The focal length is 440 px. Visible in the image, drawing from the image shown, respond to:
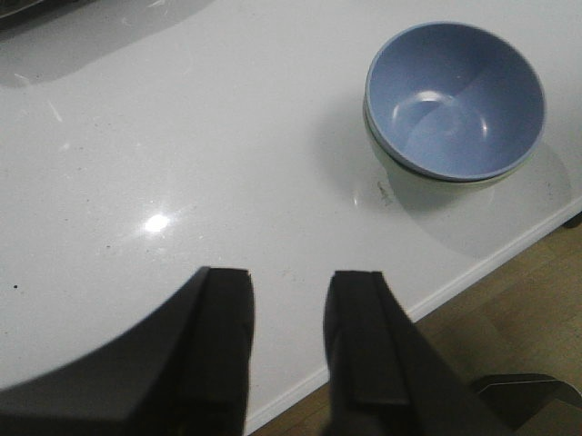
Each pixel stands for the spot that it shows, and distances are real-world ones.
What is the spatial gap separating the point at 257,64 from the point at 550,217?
11.81 inches

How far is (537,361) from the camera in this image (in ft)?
3.35

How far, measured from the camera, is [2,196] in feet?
1.33

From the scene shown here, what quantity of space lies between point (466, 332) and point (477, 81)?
841 mm

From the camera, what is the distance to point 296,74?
44.5 cm

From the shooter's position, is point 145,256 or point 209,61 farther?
point 209,61

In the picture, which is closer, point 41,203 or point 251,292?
point 251,292

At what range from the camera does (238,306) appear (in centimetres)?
9.7

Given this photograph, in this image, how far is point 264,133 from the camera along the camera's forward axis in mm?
415

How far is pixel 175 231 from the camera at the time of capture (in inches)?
14.80

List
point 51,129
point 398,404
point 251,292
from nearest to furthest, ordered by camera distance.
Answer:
point 398,404
point 251,292
point 51,129

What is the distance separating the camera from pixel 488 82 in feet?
1.22

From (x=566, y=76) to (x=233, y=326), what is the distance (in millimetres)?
446

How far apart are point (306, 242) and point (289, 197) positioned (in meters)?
0.04

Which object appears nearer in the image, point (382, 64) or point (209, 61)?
point (382, 64)

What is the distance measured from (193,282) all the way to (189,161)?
1.033 ft

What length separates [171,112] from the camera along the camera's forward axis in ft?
1.42

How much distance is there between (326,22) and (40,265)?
0.36 meters

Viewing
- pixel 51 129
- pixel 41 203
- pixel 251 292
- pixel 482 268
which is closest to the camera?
pixel 251 292

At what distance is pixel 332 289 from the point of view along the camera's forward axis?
0.351ft

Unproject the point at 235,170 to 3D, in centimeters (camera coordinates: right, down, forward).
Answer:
(-5.1, -2.5, 39.9)

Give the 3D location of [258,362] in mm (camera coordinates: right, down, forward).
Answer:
(-24, 120, 324)

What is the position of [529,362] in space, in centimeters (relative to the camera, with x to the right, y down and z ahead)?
(54.1, 37.6, 102.3)
